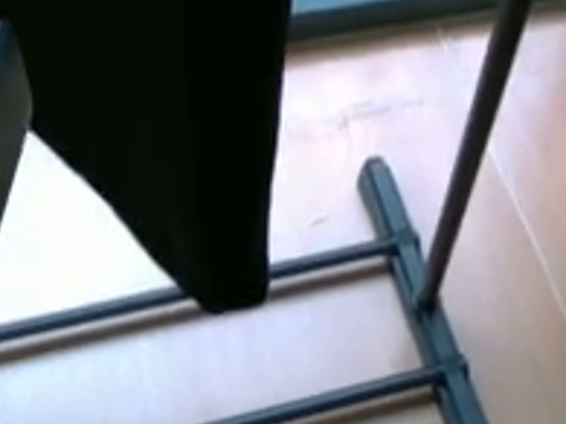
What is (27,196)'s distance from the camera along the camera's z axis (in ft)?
3.934

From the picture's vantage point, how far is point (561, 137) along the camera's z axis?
126.9cm

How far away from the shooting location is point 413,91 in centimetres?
130.1

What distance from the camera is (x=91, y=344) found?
110.8 centimetres

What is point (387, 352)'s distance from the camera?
1105 mm

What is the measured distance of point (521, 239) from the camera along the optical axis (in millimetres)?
1184

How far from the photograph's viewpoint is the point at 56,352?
110.1 cm

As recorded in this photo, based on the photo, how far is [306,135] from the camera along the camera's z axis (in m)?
1.257
